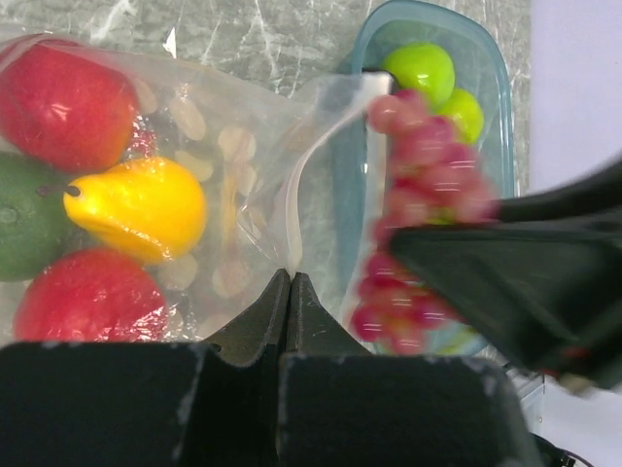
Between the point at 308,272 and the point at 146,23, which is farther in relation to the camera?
the point at 308,272

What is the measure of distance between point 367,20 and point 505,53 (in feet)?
1.297

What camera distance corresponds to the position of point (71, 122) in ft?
0.716

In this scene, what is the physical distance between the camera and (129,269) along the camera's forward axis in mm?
232

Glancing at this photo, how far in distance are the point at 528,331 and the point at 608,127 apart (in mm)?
620

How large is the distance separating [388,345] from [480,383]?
0.508ft

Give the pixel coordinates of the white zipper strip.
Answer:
[292, 219]

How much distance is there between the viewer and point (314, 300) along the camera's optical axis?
112 mm

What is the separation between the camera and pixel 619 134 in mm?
584

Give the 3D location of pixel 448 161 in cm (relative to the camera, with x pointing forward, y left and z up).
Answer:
(16.9, -6.2, 3.3)

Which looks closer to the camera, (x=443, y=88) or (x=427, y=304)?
(x=427, y=304)

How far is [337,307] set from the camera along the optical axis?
413 mm

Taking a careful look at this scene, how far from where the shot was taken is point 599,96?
0.600 m

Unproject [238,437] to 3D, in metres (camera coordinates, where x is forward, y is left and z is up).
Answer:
(0.055, 0.010, -0.029)

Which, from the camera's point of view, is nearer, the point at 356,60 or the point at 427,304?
the point at 427,304

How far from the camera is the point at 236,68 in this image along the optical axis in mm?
330

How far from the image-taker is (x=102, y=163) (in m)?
0.237

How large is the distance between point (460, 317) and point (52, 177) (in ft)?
0.784
